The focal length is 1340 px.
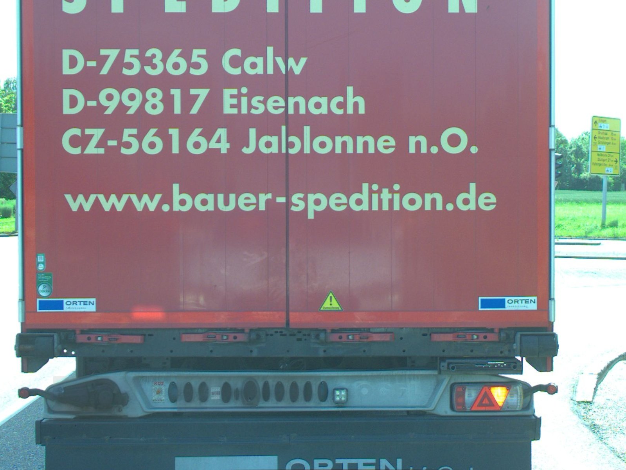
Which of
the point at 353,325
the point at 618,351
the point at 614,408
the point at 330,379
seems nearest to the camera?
the point at 353,325

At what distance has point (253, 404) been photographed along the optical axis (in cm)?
651

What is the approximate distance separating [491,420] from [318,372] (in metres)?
2.20

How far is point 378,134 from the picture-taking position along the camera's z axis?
6.33 m

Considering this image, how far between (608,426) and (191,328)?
4501mm

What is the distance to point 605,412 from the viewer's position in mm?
10324

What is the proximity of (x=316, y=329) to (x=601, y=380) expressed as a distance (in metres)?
5.53

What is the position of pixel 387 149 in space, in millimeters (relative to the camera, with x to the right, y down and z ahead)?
(355, -406, 6414)

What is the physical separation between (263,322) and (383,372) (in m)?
2.35

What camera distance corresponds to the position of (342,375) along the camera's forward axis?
8.46 m

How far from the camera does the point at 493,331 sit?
20.7ft

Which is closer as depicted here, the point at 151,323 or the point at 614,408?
the point at 151,323

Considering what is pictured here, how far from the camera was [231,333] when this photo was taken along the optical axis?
6.39m

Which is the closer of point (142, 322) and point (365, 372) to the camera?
point (142, 322)

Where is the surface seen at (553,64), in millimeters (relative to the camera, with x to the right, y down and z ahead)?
(1128, -792, 6266)

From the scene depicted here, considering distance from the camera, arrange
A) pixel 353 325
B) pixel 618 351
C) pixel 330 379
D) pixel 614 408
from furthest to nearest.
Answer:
pixel 618 351 → pixel 614 408 → pixel 330 379 → pixel 353 325

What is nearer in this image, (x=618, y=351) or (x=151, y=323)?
(x=151, y=323)

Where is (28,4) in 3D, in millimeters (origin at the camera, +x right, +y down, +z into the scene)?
(-1331, -1071, 6296)

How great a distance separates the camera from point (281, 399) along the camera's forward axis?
6.54 metres

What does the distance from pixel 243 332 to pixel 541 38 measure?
6.35ft

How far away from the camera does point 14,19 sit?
625 centimetres

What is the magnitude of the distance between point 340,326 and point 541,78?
1479 millimetres

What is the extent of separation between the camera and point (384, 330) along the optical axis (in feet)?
20.8
